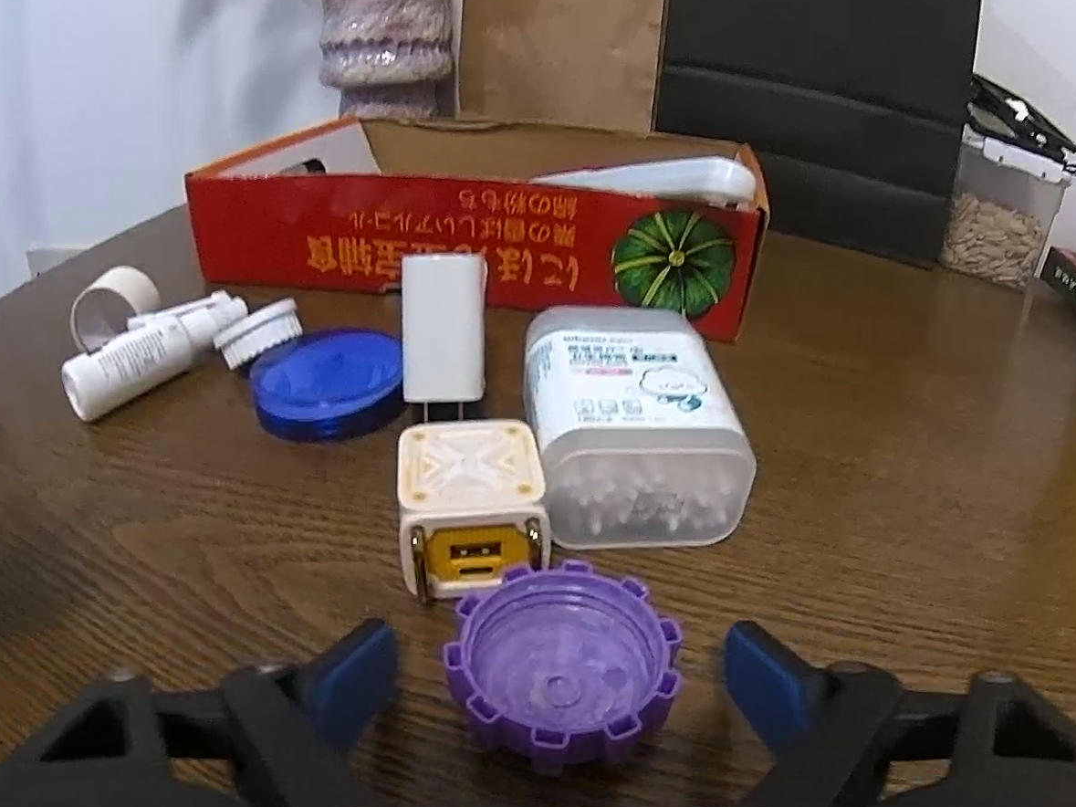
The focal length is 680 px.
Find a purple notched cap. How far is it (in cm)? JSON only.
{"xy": [562, 666], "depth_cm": 14.2}
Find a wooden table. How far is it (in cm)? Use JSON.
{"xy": [106, 543], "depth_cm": 19.1}
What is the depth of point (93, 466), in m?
0.22
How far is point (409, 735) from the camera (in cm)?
15.0
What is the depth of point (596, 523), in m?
0.20
